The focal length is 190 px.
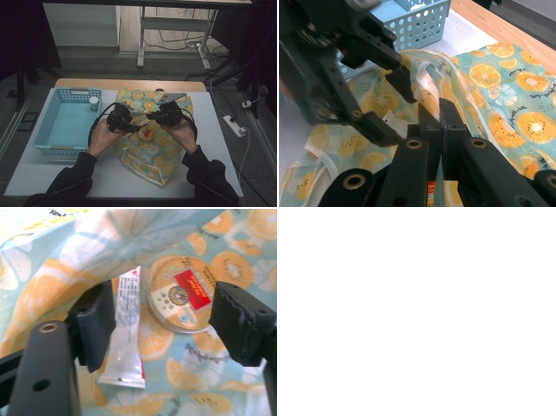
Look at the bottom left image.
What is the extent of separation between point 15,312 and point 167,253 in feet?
0.49

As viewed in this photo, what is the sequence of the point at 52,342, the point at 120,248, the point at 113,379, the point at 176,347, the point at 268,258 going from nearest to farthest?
1. the point at 52,342
2. the point at 120,248
3. the point at 113,379
4. the point at 176,347
5. the point at 268,258

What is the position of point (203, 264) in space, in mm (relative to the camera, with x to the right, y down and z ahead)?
(61, -45, 171)

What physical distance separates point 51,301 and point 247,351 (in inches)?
3.74

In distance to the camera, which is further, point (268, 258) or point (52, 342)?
point (268, 258)

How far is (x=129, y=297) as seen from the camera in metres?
0.16

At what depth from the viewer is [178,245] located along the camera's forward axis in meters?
0.20

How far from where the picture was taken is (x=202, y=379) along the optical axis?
158 mm

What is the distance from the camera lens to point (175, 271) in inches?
6.55

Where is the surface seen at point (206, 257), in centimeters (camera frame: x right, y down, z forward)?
(7.4, -6.0, 20.0)

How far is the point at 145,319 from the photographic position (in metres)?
0.17

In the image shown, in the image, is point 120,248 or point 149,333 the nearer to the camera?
point 120,248

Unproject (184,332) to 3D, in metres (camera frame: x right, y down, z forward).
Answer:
(0.042, 0.019, 0.171)

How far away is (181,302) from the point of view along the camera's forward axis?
156 millimetres

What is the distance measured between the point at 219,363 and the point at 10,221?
23.6cm

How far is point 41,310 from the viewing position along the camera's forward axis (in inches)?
3.87

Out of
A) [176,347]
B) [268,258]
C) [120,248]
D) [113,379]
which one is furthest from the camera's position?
[268,258]

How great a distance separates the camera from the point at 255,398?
157mm

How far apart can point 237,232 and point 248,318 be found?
0.603 ft

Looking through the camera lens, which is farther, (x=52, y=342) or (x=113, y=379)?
(x=113, y=379)

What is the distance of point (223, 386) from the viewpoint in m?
0.16

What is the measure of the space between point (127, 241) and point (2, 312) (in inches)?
2.98

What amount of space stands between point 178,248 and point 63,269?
0.14 meters
